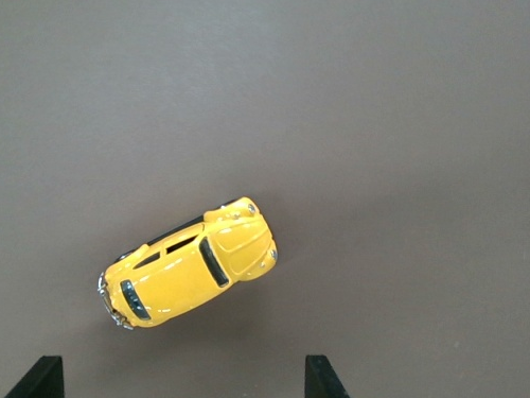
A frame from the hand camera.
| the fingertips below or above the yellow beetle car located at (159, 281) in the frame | below |
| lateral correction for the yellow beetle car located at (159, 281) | left |
